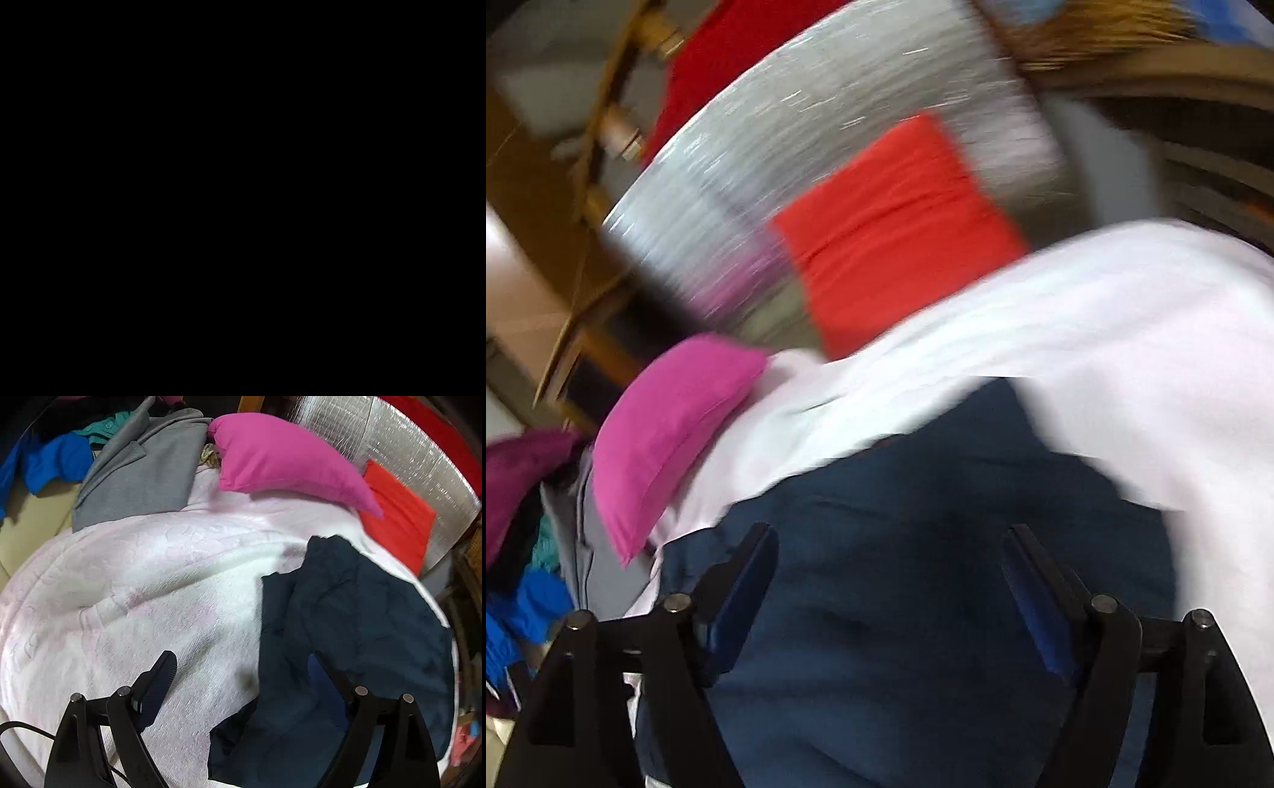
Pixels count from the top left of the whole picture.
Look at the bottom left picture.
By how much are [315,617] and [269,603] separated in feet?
0.183

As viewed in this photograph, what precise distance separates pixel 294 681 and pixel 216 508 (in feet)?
1.159

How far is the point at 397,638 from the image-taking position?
149 millimetres

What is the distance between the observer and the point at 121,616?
17.4cm

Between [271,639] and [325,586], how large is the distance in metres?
0.079

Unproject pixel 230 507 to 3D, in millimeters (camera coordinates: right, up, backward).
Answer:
(-21, 200, -352)

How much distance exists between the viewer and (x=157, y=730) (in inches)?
4.93

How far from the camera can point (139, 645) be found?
0.163 metres

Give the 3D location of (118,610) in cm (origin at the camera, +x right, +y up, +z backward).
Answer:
(-13.8, -0.8, -17.6)

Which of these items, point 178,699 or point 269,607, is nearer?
point 178,699

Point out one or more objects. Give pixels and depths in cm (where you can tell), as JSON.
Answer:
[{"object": "red cushion", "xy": [397, 513]}, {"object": "blue garment", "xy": [51, 462]}, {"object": "grey coat", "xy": [142, 472], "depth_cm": 26.3}, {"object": "white blanket", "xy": [136, 583], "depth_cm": 20.2}, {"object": "pink pillow", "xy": [280, 453], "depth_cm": 21.5}, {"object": "jacket", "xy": [356, 625], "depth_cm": 16.0}]

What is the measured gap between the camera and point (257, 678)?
0.174 meters

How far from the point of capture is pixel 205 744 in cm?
12.9

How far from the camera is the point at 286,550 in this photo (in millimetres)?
302

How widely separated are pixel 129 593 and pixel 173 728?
0.153 meters

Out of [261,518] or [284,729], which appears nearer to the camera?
[284,729]

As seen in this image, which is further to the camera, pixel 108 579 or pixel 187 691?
pixel 108 579

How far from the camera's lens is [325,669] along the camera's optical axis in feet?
0.281
